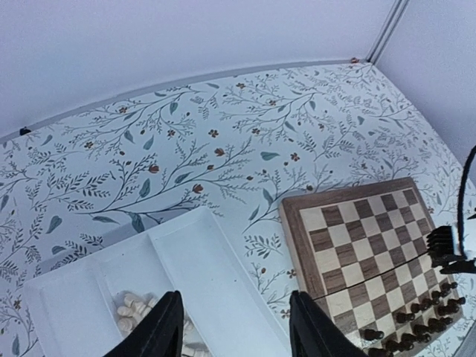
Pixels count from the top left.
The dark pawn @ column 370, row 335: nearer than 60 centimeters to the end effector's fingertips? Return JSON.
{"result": true}

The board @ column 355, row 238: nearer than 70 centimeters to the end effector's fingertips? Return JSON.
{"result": true}

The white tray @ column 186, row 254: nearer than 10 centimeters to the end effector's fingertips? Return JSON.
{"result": false}

